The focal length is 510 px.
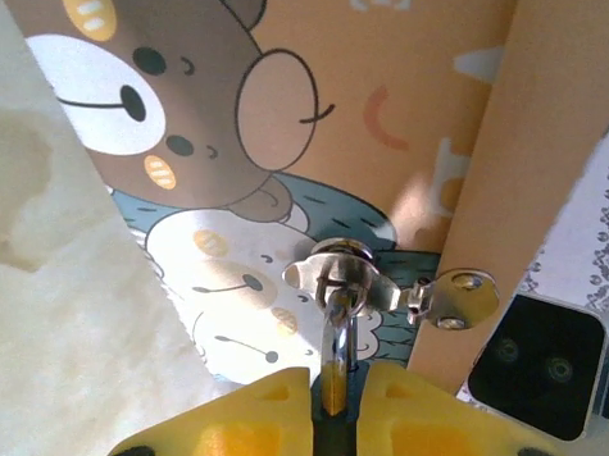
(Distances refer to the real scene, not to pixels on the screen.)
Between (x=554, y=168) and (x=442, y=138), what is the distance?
1.5cm

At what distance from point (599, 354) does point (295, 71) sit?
0.144 m

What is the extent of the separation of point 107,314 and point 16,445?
0.032 m

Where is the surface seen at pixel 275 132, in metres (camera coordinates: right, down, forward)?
(-0.004, -0.013, 0.071)

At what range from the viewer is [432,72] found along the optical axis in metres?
0.059

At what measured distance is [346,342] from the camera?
0.081m

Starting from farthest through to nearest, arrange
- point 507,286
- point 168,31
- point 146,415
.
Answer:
point 146,415, point 507,286, point 168,31

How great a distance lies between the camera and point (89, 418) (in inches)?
5.05

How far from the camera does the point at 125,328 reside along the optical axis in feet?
0.443

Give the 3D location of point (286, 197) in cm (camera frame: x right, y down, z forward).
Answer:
(-0.3, -0.5, 8.1)

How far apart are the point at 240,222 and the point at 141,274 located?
0.195 ft

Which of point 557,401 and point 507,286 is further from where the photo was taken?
point 557,401

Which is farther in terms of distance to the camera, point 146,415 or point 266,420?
point 146,415

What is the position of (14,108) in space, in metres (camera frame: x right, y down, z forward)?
(-0.048, -0.020, 0.085)

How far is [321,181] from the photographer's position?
76mm

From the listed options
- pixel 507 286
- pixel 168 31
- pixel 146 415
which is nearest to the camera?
pixel 168 31

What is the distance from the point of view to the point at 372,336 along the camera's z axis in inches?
4.41

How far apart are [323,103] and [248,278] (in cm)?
4.9

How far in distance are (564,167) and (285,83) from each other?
3.7cm

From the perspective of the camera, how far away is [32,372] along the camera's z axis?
0.105 m

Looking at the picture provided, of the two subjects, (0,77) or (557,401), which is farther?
(557,401)

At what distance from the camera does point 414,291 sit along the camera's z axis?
0.297 feet

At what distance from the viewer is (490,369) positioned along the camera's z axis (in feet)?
0.583
